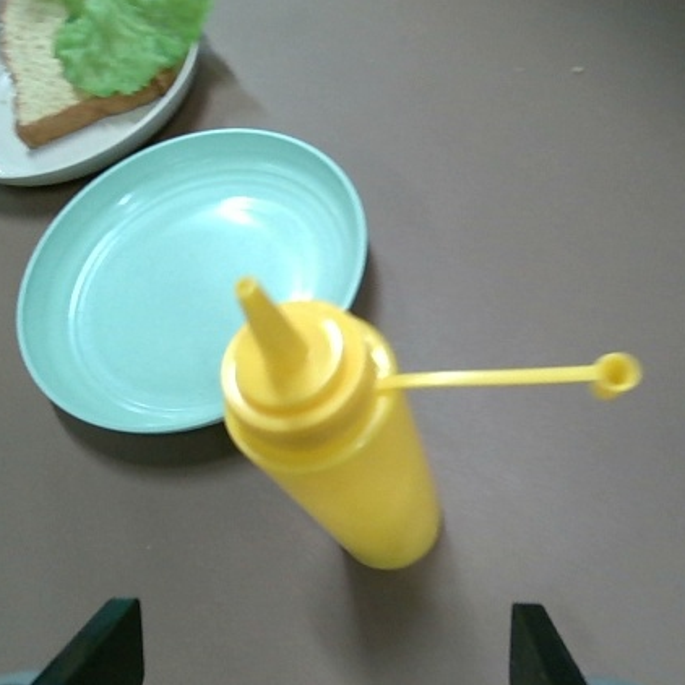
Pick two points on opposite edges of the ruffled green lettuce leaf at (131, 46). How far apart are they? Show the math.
Actual span ≈ 9.0 cm
Edge pixels: (56, 46), (190, 46)
Span in pixels = 190 - 56 = 134 px
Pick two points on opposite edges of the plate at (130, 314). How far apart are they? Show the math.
Actual span ≈ 19.7 cm
Edge pixels: (48, 395), (322, 153)
Span in pixels = sqrt((322 - 48)^2 + (395 - 153)^2) = 366 px
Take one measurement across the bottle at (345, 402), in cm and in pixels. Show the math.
Actual span ≈ 4.5 cm
Edge pixels: (274, 479), (391, 354)
Span in pixels = sqrt((391 - 274)^2 + (479 - 354)^2) = 171 px
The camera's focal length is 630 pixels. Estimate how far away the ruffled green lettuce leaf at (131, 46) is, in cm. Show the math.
Distance = focal length * actual span / span in pixels = 630 * 9.0 / 134 = 42.3 cm
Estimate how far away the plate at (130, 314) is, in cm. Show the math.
Distance = focal length * actual span / span in pixels = 630 * 19.7 / 366 = 33.9 cm
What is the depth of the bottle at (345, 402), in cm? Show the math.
Distance = focal length * actual span / span in pixels = 630 * 4.5 / 171 = 16.6 cm
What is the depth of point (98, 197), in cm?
37.9
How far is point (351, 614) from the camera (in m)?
0.270
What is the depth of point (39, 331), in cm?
34.3
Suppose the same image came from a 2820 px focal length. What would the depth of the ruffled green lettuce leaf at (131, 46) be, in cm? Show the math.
Distance = focal length * actual span / span in pixels = 2820 * 9.0 / 134 = 189.4 cm
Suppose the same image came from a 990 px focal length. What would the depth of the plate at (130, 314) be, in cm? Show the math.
Distance = focal length * actual span / span in pixels = 990 * 19.7 / 366 = 53.3 cm
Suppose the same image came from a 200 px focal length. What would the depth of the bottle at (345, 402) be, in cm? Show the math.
Distance = focal length * actual span / span in pixels = 200 * 4.5 / 171 = 5.3 cm
